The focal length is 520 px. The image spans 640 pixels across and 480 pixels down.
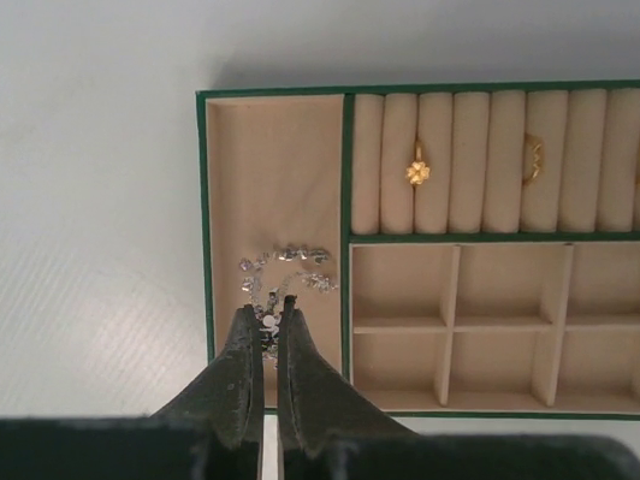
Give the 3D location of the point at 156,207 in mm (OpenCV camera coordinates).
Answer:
(-83, -16, 257)

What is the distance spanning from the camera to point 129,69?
24.7 cm

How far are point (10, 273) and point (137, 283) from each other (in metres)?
0.070

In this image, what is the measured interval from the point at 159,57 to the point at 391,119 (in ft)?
0.376

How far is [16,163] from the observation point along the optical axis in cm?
25.4

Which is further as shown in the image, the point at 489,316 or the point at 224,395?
the point at 489,316

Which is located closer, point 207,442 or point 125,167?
point 207,442

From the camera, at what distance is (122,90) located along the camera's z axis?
24.8 cm

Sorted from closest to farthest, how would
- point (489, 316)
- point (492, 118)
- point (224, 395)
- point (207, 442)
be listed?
point (207, 442) → point (224, 395) → point (492, 118) → point (489, 316)

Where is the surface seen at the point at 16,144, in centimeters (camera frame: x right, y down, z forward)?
(-15.4, -4.8, 25.2)

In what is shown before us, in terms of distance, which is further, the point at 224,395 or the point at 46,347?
the point at 46,347

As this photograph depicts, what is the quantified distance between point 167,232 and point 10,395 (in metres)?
0.133

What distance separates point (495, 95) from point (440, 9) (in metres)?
0.048

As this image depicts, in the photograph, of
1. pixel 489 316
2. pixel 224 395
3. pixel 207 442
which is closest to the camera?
pixel 207 442

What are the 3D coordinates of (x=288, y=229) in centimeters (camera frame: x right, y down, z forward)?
(-1.6, -0.5, 25.5)

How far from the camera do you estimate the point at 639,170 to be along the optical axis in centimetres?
23.7

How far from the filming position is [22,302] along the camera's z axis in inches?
10.43

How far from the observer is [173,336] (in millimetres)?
268

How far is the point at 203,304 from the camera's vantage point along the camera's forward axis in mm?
265

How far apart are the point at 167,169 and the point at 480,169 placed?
0.484 feet

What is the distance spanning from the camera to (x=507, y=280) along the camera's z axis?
0.257m

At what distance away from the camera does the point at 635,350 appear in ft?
0.853

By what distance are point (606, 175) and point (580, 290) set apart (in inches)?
2.19
